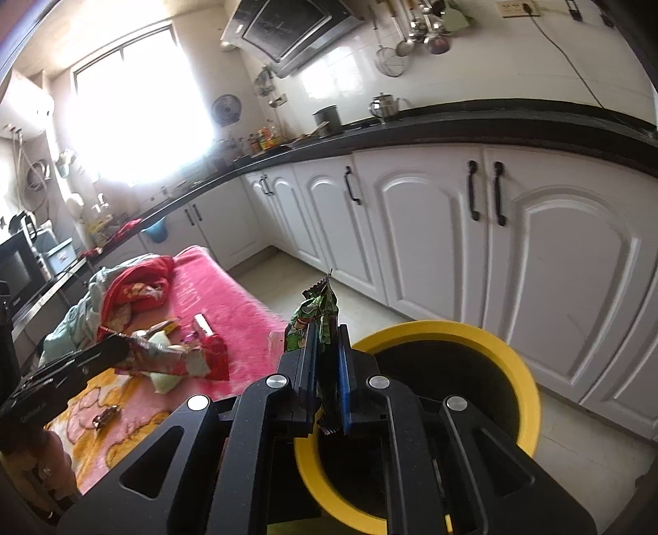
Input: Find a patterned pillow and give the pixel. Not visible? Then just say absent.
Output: absent
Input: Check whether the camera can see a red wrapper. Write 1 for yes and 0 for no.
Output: 1
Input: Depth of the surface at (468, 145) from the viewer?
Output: The depth of the surface at (468, 145) is 386mm.
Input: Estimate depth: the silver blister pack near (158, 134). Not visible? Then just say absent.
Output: absent
